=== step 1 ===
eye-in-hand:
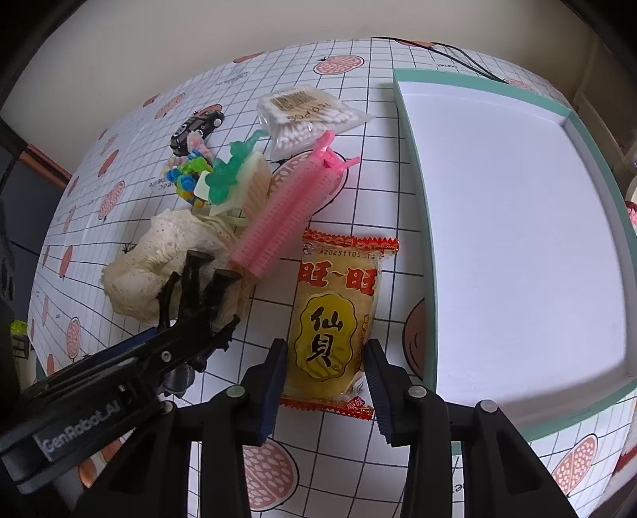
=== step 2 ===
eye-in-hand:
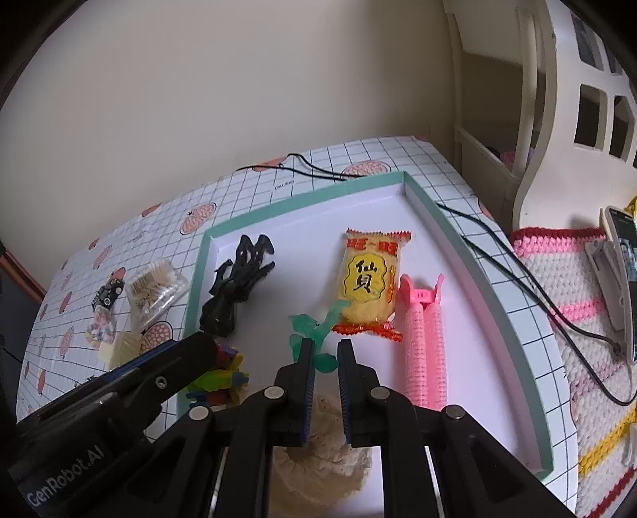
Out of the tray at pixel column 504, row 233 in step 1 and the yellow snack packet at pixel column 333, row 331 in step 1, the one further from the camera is the tray.
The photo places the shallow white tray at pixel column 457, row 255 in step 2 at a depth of 16.8cm.
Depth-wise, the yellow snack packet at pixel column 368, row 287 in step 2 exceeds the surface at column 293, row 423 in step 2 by 9.1cm.
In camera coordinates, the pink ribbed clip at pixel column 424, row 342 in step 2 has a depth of 12.8cm.
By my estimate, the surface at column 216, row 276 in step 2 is 20.9cm from the camera.
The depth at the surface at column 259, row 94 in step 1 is 24.7cm.
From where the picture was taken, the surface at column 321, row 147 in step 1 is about 14.5cm away.
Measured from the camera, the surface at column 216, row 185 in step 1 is 15.1cm away.
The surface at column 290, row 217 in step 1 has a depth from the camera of 14.0cm.
